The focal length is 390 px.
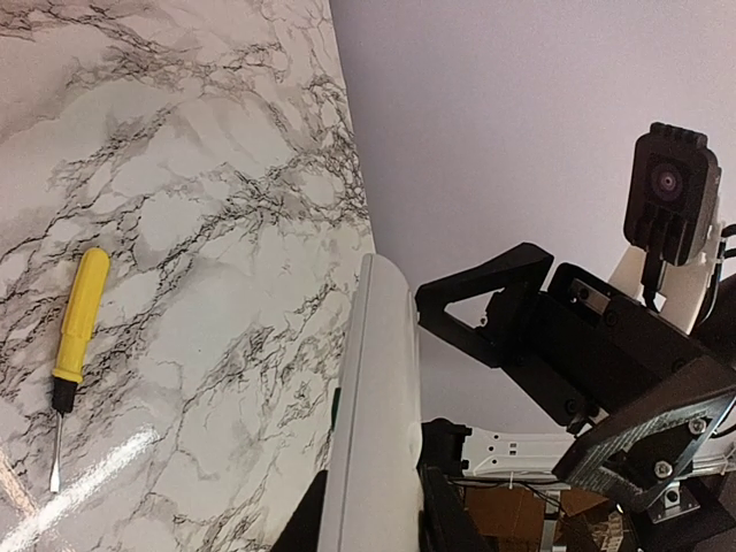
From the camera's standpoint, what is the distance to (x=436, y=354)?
720 millimetres

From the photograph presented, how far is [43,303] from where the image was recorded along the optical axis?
168 millimetres

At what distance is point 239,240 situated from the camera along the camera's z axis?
0.34 m

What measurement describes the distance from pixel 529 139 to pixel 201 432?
0.57 m

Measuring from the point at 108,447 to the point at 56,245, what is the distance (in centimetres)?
13.2

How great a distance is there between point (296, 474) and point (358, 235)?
0.35 meters

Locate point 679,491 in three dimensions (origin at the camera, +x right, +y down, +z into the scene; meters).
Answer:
(0.666, 0.455, 0.585)

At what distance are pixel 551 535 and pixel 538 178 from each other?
0.76 metres

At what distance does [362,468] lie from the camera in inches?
2.65

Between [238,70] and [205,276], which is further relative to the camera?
[238,70]

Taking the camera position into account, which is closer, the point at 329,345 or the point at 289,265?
the point at 289,265

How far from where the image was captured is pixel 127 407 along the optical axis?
8.48 inches

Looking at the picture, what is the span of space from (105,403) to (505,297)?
248 millimetres

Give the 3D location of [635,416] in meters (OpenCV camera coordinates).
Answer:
(0.073, 0.037, 0.088)

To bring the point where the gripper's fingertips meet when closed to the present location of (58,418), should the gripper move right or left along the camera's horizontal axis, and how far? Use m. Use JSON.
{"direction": "left", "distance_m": 0.189}

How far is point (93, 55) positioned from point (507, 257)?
11.66 inches

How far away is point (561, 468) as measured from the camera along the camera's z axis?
3.36 inches

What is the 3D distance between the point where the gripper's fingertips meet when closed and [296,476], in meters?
0.34

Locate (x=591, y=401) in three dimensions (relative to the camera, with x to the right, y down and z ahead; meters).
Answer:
(0.102, 0.055, 0.157)

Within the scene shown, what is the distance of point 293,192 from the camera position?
16.83 inches

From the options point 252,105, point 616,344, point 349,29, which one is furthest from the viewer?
point 349,29

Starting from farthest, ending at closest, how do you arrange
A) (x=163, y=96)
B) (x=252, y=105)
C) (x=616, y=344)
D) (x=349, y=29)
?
(x=349, y=29) → (x=252, y=105) → (x=163, y=96) → (x=616, y=344)

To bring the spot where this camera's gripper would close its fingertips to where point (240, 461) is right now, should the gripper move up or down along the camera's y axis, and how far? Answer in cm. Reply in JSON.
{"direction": "down", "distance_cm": 10.6}

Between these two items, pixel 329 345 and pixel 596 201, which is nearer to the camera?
pixel 329 345

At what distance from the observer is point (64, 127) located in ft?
0.58

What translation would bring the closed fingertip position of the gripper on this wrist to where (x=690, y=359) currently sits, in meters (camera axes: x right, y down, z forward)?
(0.122, -0.024, 0.022)

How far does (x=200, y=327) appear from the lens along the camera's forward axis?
28.9cm
